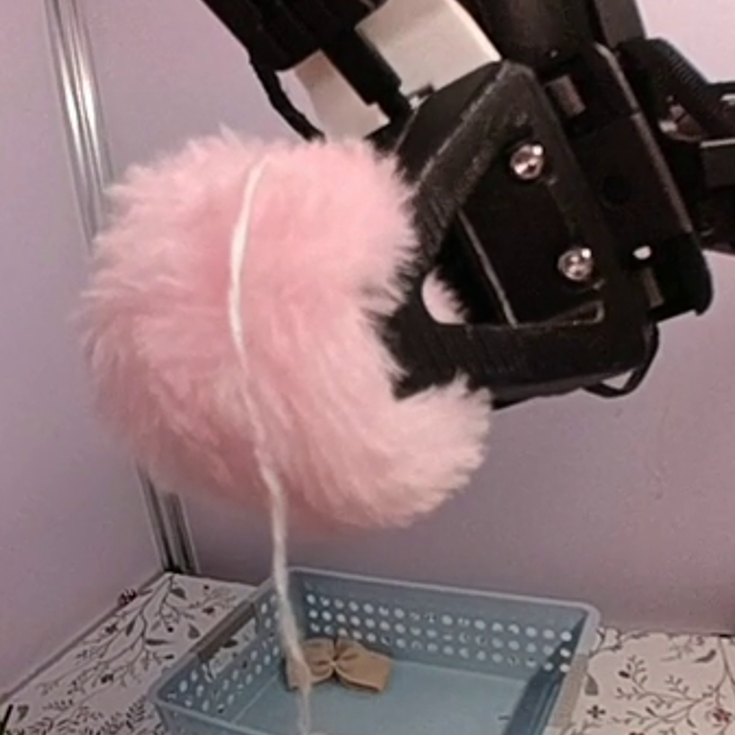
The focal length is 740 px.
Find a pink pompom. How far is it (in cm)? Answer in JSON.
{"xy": [367, 456], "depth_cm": 8.5}
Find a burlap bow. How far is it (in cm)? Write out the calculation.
Position in the image: (341, 659)
Edges: (306, 662), (389, 665)
Size in the image = sqrt((389 - 306)**2 + (665 - 662)**2) = 83 px
Actual size ~ 7.4 cm
Depth = focal length * actual size / size in the image = 740 * 7.4 / 83 = 66.0 cm
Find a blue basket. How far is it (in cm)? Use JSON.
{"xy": [467, 718], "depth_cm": 55.4}
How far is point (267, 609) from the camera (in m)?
0.651
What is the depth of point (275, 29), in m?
0.149
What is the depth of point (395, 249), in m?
0.088
